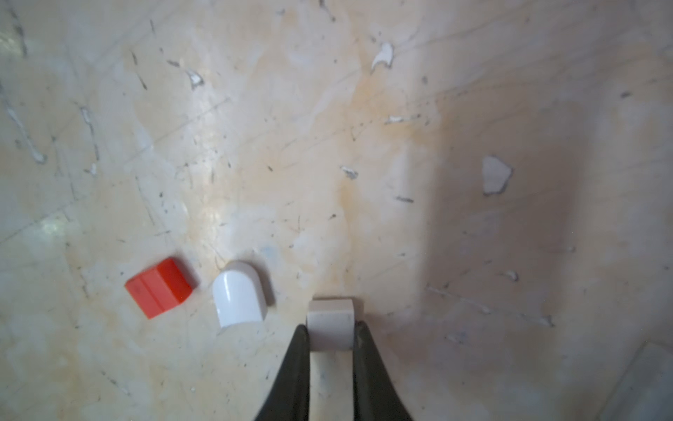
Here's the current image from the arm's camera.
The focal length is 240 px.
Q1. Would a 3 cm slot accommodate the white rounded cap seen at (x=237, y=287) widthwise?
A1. Yes.

